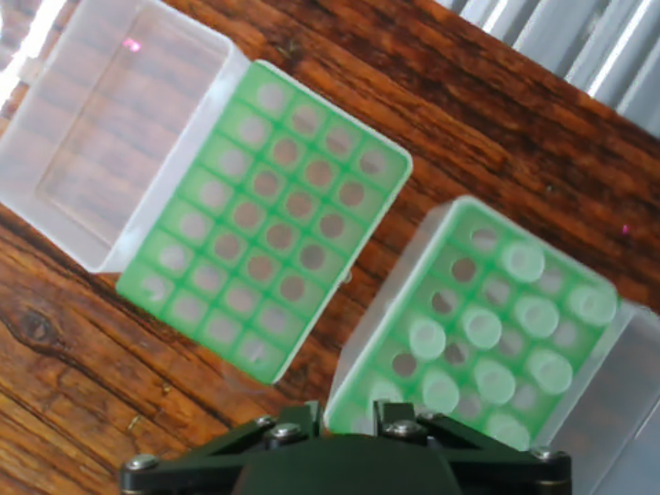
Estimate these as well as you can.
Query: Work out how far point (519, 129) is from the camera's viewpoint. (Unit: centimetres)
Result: About 40.5 centimetres.
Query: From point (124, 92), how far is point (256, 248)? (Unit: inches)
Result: Roughly 6.5 inches.
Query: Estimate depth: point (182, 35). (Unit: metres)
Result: It's roughly 0.349 metres from the lens.
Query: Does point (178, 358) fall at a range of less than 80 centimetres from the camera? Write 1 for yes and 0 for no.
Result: 1
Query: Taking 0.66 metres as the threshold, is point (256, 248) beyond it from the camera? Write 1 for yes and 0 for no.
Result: 0
